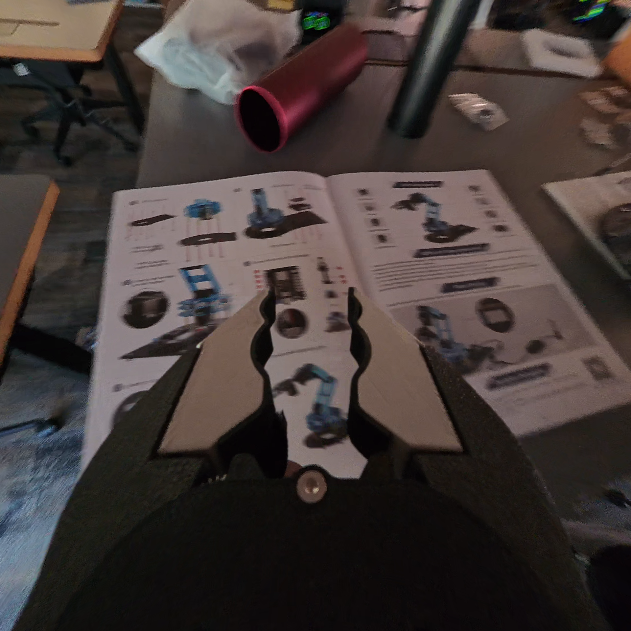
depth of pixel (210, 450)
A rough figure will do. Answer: 6 centimetres
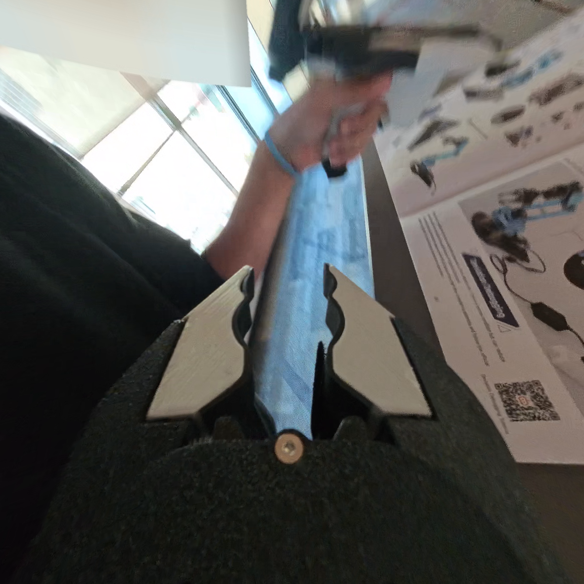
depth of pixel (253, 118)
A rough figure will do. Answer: 348 centimetres
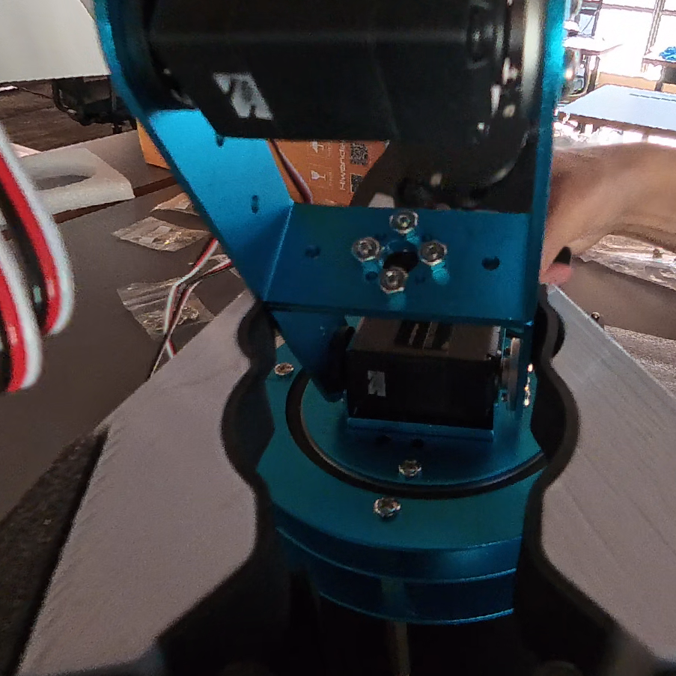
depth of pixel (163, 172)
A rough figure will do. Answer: 62 centimetres
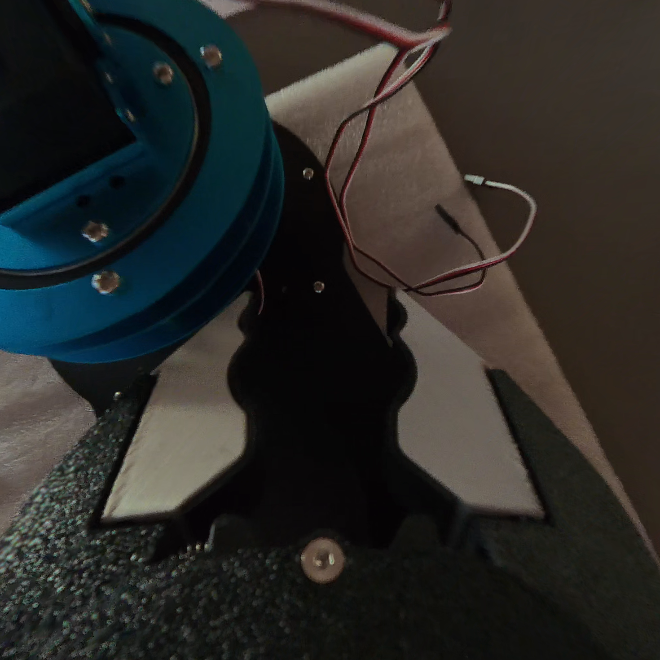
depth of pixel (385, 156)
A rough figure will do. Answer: 18 centimetres
